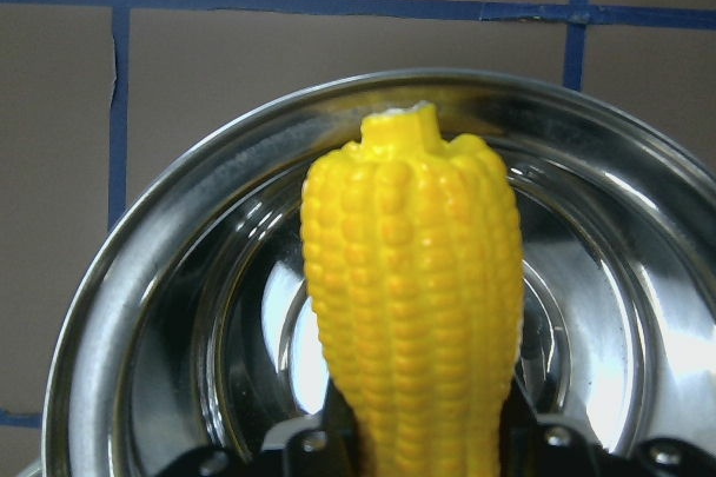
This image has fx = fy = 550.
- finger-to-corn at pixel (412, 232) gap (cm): 6
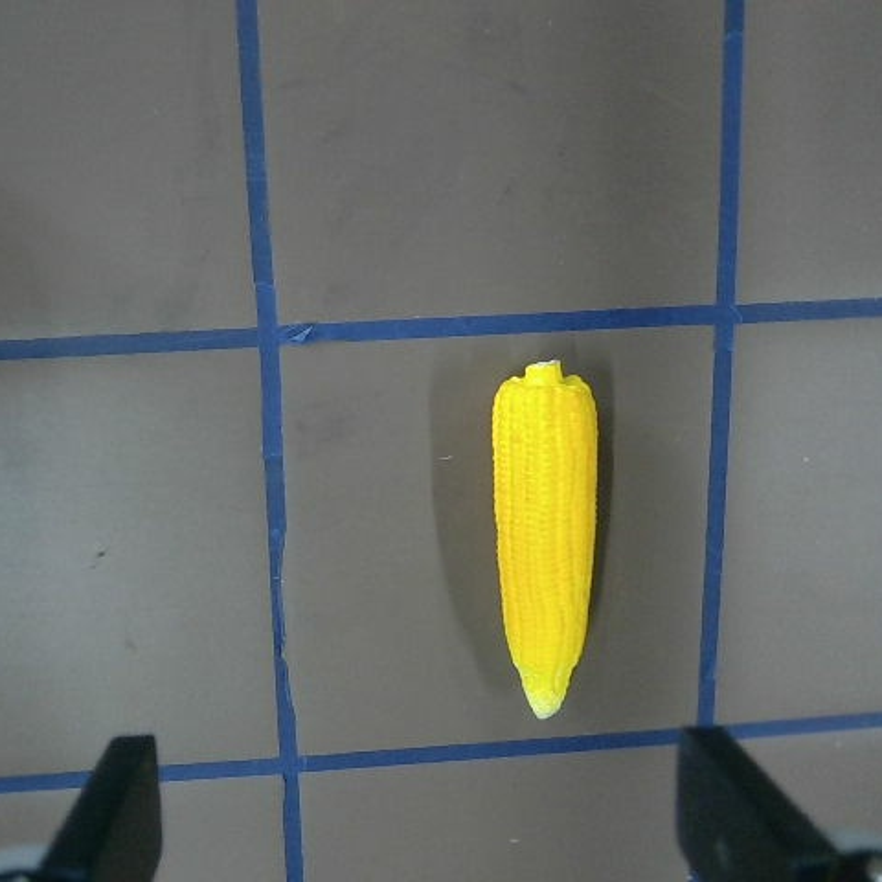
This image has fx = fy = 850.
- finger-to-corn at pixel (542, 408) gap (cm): 27
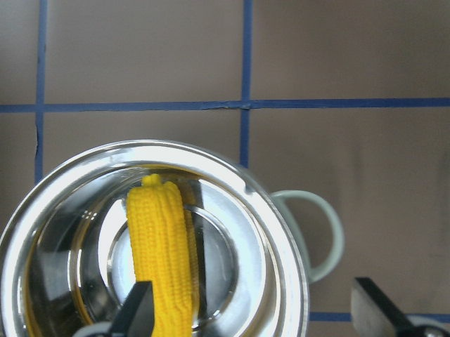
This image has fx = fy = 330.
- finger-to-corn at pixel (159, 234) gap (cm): 14
